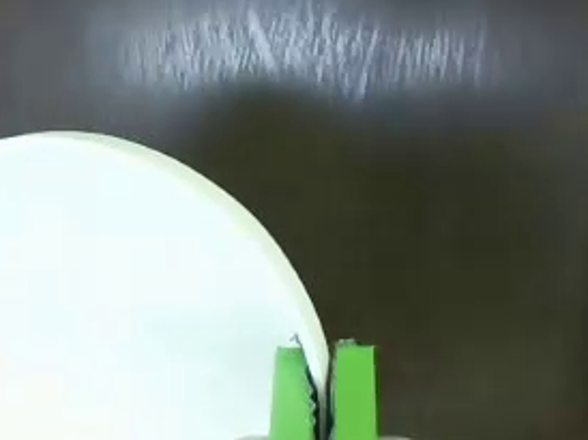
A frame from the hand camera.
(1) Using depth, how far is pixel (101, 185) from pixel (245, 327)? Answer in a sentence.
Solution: A string stretched from pixel (101, 185) to pixel (245, 327) would measure 3.9 cm.
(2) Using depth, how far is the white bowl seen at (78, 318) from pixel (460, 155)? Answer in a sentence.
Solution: A string stretched from the white bowl seen at (78, 318) to pixel (460, 155) would measure 14.6 cm.
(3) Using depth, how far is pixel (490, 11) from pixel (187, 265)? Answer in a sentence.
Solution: A string stretched from pixel (490, 11) to pixel (187, 265) would measure 14.6 cm.
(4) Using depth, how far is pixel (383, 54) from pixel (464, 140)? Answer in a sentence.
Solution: A string stretched from pixel (383, 54) to pixel (464, 140) would measure 3.9 cm.
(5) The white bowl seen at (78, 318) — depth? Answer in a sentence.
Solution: The white bowl seen at (78, 318) appears at a camera distance of 15.8 cm.
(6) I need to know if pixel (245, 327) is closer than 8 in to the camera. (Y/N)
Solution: Y
